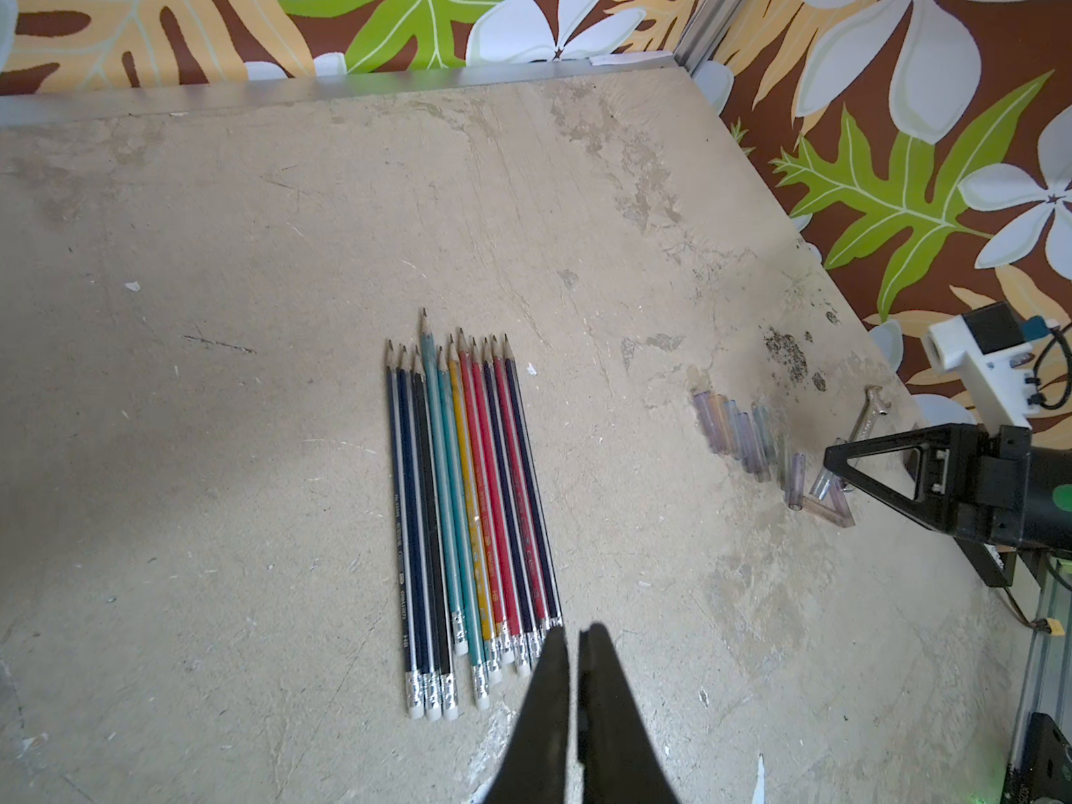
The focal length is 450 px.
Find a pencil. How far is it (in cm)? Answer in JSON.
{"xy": [425, 333], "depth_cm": 28.2}
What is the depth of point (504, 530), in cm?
26.1
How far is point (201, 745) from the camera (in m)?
0.182
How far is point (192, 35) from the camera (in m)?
0.277
